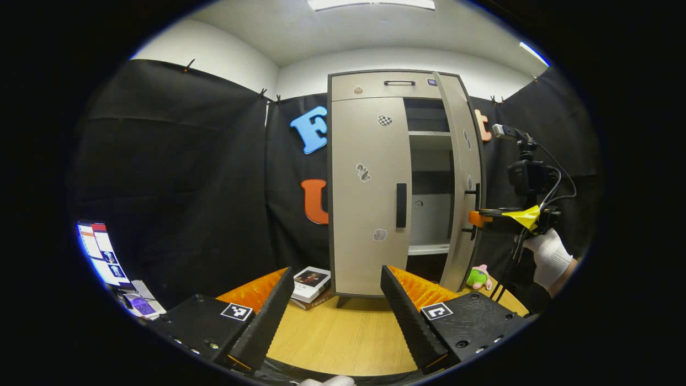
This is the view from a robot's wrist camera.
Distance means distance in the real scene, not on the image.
est. distance the spot at pixel (375, 112) to the spot at pixel (275, 262): 115.4 centimeters
less depth (the spot at pixel (249, 137) vs the spot at pixel (421, 225)): the spot at pixel (421, 225)
which nearer the spot at pixel (415, 171) vs the spot at pixel (275, 262): the spot at pixel (415, 171)
more remote of the spot at pixel (277, 242) and the spot at pixel (410, 319): the spot at pixel (277, 242)
viewer distance to the spot at pixel (375, 112): 50.4 centimeters
